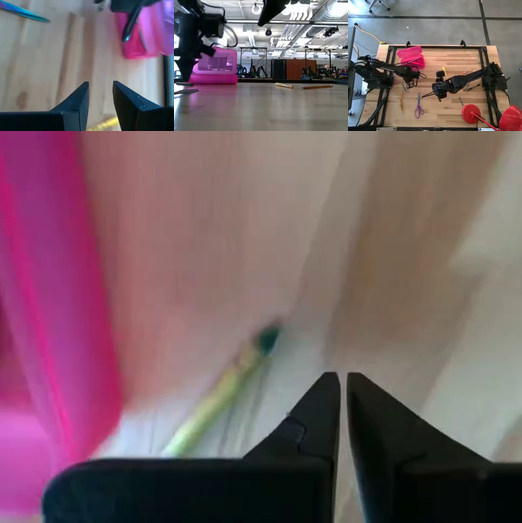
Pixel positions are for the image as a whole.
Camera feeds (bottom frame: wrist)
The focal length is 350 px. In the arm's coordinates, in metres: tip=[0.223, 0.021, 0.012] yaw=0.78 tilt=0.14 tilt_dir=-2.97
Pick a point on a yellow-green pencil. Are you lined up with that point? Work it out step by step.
Yellow-green pencil: pixel (223, 395)
Spot straight below the gripper: (348, 375)
Offset right in the image ≈ -0.046 m
Offset up in the image ≈ -0.011 m
Image right, in the arm's axes = (cos(yaw), sin(yaw)) = (cos(0.78), sin(0.78)) = (0.711, 0.703)
Image up, in the arm's axes = (-sin(yaw), cos(yaw)) = (-0.703, 0.711)
Move = offset right × image right + offset up × image up = -0.046 × (0.711, 0.703) + (-0.011) × (-0.703, 0.711) = (-0.025, -0.040) m
New position = tip + move = (0.223, 0.021) + (-0.025, -0.040) = (0.198, -0.019) m
Length of the move = √((-0.025)² + (-0.040)²) = 0.047 m
Lined up (within 0.02 m)? 0.047 ≥ 0.02, so no
